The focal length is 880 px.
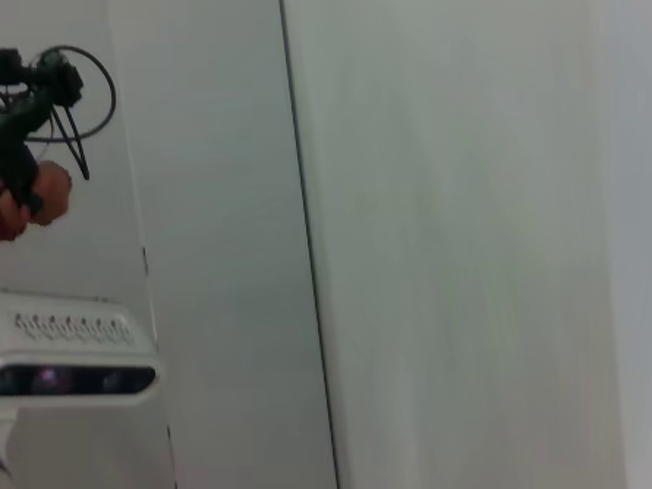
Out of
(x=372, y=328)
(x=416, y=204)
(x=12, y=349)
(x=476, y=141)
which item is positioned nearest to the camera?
(x=12, y=349)

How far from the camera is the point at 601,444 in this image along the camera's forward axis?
1.165 meters

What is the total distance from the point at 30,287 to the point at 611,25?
68.11 inches

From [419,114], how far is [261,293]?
2.797ft

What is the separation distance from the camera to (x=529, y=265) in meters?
1.276

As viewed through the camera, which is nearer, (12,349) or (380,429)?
(12,349)

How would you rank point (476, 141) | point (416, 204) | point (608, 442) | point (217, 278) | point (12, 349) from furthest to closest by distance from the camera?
point (217, 278) → point (416, 204) → point (476, 141) → point (608, 442) → point (12, 349)

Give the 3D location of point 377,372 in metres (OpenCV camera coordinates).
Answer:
(0.113, 0.282, 1.938)

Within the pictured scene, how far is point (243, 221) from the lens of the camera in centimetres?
223.5

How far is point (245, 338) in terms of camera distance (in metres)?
2.261

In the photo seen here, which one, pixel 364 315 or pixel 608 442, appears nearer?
pixel 608 442

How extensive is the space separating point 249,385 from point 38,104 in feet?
3.428

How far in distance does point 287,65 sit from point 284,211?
0.365 metres

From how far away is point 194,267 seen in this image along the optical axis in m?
2.216

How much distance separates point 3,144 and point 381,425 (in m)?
0.994

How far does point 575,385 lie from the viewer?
1.205 metres

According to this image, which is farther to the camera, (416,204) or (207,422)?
(207,422)

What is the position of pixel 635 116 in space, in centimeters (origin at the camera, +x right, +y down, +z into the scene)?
(23.8, -9.9, 68.1)

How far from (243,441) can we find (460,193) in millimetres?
1106

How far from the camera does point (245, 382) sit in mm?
2270

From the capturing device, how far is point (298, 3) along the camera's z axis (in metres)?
2.092

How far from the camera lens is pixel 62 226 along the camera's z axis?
213.1 centimetres

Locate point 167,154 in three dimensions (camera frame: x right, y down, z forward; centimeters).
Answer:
(-38.3, -21.9, 217.4)
